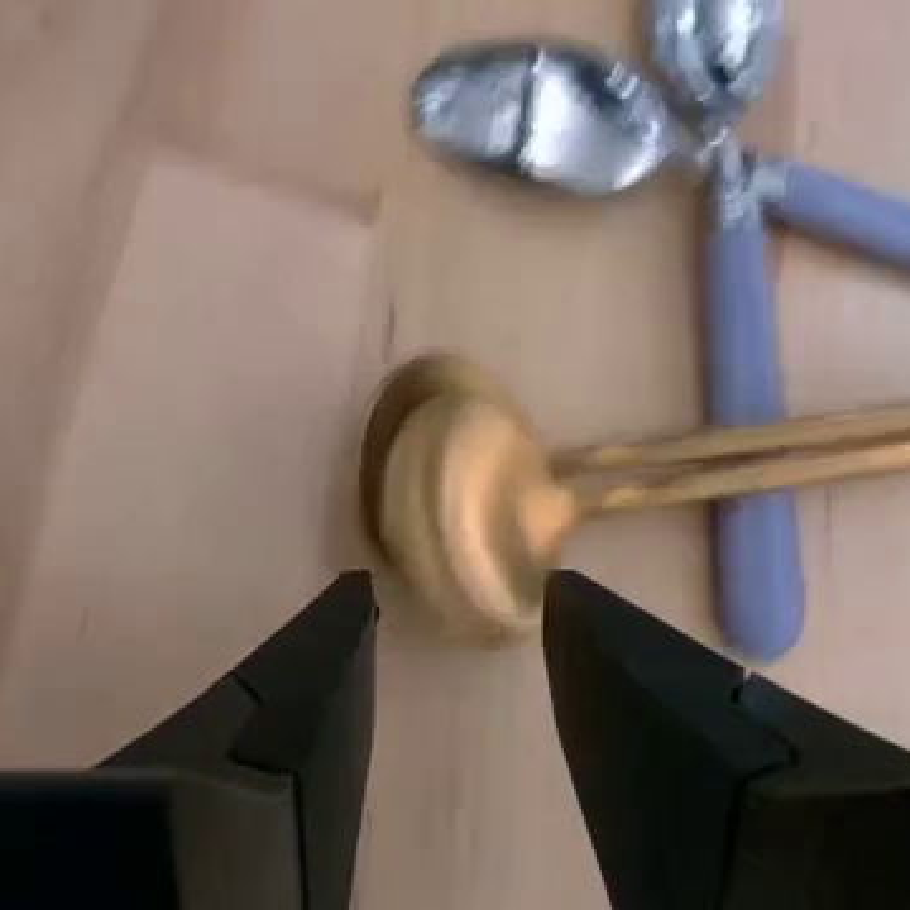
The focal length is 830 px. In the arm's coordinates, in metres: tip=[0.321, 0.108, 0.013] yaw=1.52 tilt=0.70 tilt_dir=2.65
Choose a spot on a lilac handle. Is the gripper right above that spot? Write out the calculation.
Lilac handle: pixel (858, 216)
Where the gripper would land: (454, 603)
Error right in the image ≈ 0.106 m
Error up in the image ≈ 0.090 m
Image right, in the arm's axes = (cos(yaw), sin(yaw)) = (cos(1.52), sin(1.52)) = (0.051, 0.999)
Image up, in the arm's axes = (-sin(yaw), cos(yaw)) = (-0.999, 0.051)
Move = error right × image right + error up × image up = 0.106 × (0.051, 0.999) + 0.090 × (-0.999, 0.051) = (-0.085, 0.110) m
Target = tip + move = (0.321, 0.108) + (-0.085, 0.110) = (0.236, 0.218) m
Distance to move = √((-0.085)² + 0.110²) = 0.139 m
Lined up (within 0.02 m)? 0.139 ≥ 0.02, so no
